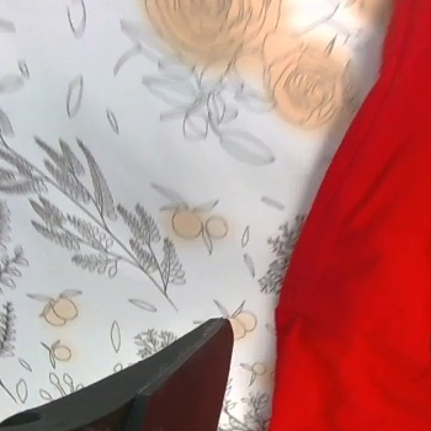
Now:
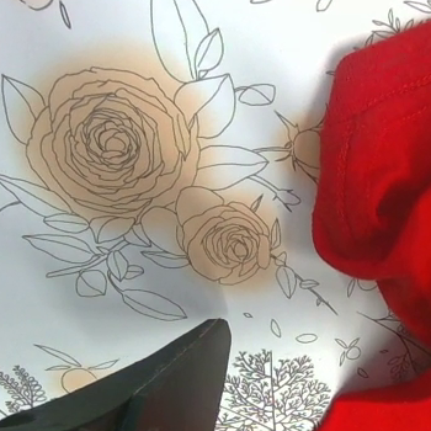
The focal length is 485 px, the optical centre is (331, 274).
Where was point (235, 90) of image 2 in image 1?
out of view
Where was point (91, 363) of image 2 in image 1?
[194, 204]
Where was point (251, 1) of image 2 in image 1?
out of view
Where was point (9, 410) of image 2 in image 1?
[129, 248]
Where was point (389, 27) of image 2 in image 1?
out of view
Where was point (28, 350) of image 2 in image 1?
[145, 189]
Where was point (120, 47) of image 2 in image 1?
out of view
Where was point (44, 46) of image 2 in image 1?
out of view
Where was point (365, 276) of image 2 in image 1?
moved
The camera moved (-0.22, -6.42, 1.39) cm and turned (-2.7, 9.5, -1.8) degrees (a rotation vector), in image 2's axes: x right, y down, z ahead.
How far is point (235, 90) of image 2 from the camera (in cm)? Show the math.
Same point in image 1: out of view, so can't triangulate
Estimated depth: about 12.9 cm
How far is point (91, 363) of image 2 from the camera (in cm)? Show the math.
Same point in image 1: (194, 204)
Lens distortion: small
With the camera's turn undone = (194, 204) rotated by (2.7, -9.5, 1.8) degrees = (103, 169)
Disparity in y = 169 - 363 = -194 px
Pixels from centre = 169 - 274 = -105 px
Depth = (focal length * move down - pixels from centre * move ahead) / disparity = (485 * (-6.42) - (-105) * 1.39) / (-194) = (-3113.7 - (-145.95)) / (-194) = -2967.75 / (-194) = 15.3 cm
